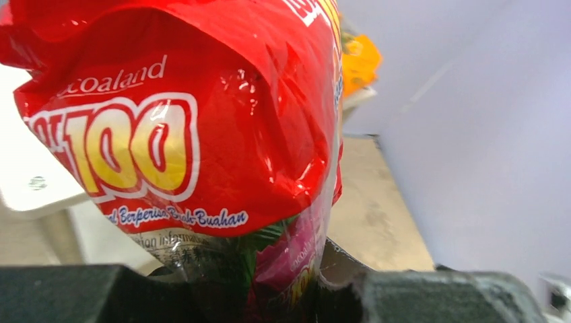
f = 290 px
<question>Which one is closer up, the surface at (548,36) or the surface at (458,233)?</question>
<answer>The surface at (548,36).</answer>
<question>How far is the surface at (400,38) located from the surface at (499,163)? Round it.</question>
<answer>40 cm.</answer>
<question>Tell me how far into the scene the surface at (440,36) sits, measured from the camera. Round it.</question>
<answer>76 cm.</answer>
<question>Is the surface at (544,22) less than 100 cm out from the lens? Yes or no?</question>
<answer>Yes.</answer>
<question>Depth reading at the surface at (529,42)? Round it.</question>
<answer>67 cm.</answer>
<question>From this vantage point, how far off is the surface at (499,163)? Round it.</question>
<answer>72 cm.</answer>
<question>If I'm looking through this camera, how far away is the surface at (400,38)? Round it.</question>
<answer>73 cm.</answer>
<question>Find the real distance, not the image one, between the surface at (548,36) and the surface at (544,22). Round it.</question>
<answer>4 cm.</answer>
